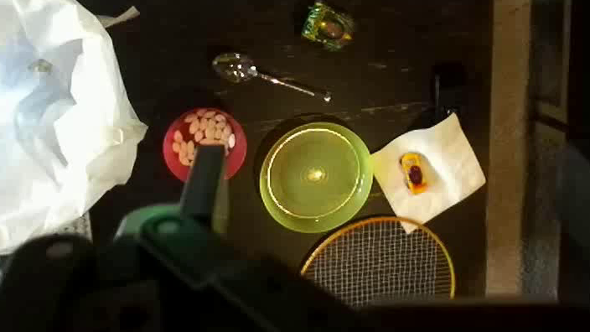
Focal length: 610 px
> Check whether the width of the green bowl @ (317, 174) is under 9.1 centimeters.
no
